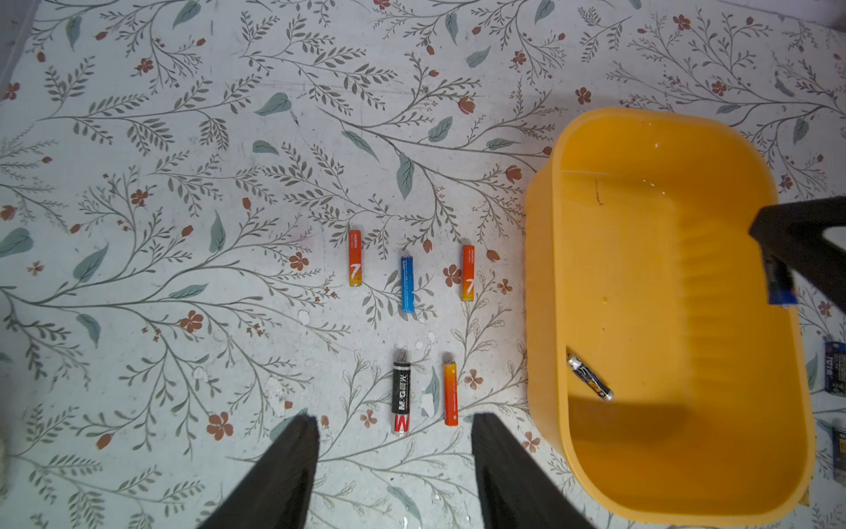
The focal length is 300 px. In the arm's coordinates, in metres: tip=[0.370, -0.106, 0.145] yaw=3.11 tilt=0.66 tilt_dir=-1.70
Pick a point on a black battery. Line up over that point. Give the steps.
Black battery: pixel (401, 397)
Where the gripper would land: (391, 367)
Error right in the image ~ 0.007 m
Error up in the image ~ -0.020 m
Image right, in the arm's axes = (cos(yaw), sin(yaw)) = (cos(3.11), sin(3.11)) = (-1.000, 0.032)
Image up, in the arm's axes = (-sin(yaw), cos(yaw)) = (-0.032, -1.000)
Move = error right * image right + error up * image up = 0.007 * (-1.000, 0.032) + (-0.020) * (-0.032, -1.000) = (-0.006, 0.020) m
Target = tip + move = (0.370, -0.106) + (-0.006, 0.020) = (0.364, -0.086) m
Distance to move = sqrt((-0.006)**2 + 0.020**2) = 0.021 m
Already lined up (within 0.02 m)? 0.021 >= 0.02, so no
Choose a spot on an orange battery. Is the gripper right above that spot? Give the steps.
Orange battery: pixel (450, 393)
Where the gripper would land: (391, 367)
Error right in the image ~ 0.045 m
Error up in the image ~ -0.019 m
Image right, in the arm's axes = (cos(yaw), sin(yaw)) = (cos(3.11), sin(3.11)) = (-1.000, 0.032)
Image up, in the arm's axes = (-sin(yaw), cos(yaw)) = (-0.032, -1.000)
Move = error right * image right + error up * image up = 0.045 * (-1.000, 0.032) + (-0.019) * (-0.032, -1.000) = (-0.044, 0.020) m
Target = tip + move = (0.370, -0.106) + (-0.044, 0.020) = (0.326, -0.086) m
Distance to move = sqrt((-0.044)**2 + 0.020**2) = 0.048 m
Lined up (within 0.02 m)? 0.048 >= 0.02, so no
